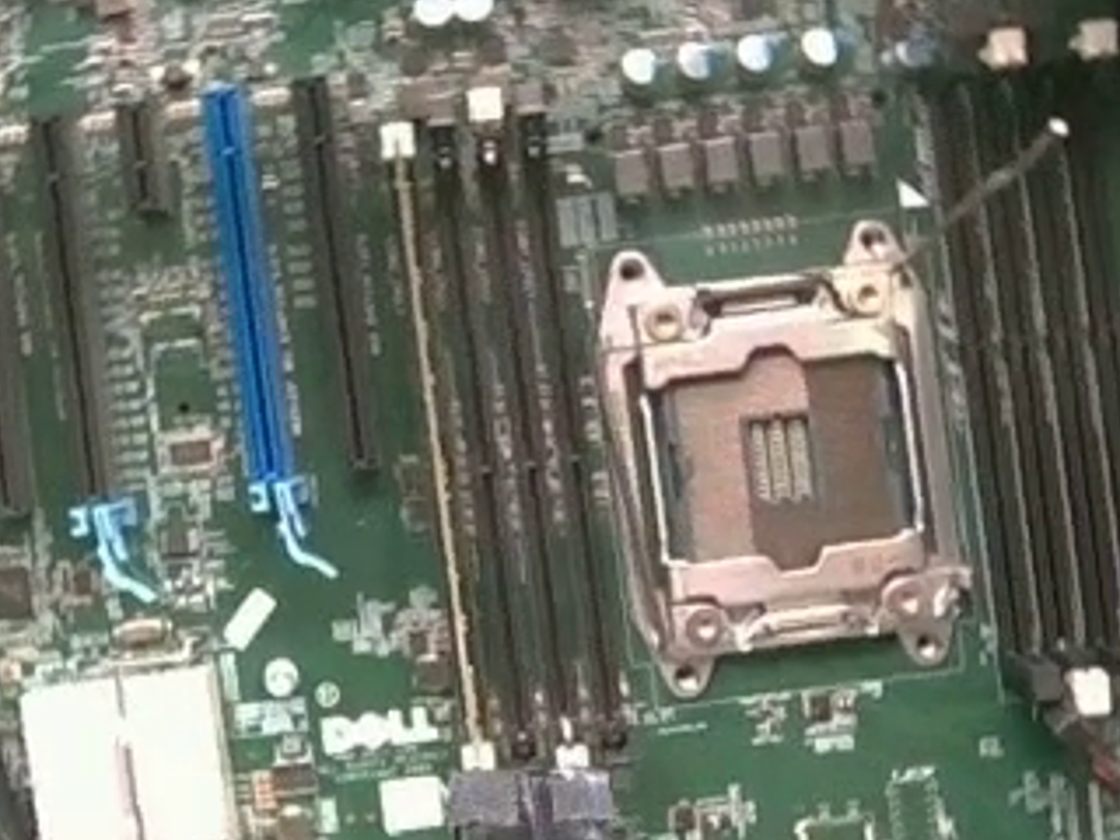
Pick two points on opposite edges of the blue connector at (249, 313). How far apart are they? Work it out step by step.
True span ≈ 10.9 cm
Endpoints: (209, 90), (295, 562)
Span in pixels = sqrt((295 - 209)^2 + (562 - 90)^2) = 480 px
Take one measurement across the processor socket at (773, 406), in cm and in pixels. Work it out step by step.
True span ≈ 8.4 cm
Endpoints: (757, 278), (805, 642)
Span in pixels = sqrt((805 - 757)^2 + (642 - 278)^2) = 367 px
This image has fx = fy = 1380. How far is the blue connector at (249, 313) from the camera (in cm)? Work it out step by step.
Depth = focal length * true span / span in pixels = 1380 * 10.9 / 480 = 31.3 cm
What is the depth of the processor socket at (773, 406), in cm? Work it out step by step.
Depth = focal length * true span / span in pixels = 1380 * 8.4 / 367 = 31.6 cm
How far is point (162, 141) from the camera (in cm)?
32.1
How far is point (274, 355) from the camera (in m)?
0.32
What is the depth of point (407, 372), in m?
0.32
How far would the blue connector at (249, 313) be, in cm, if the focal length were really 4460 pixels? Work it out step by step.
Depth = focal length * true span / span in pixels = 4460 * 10.9 / 480 = 101.3 cm
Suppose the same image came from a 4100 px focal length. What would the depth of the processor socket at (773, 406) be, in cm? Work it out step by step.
Depth = focal length * true span / span in pixels = 4100 * 8.4 / 367 = 93.8 cm
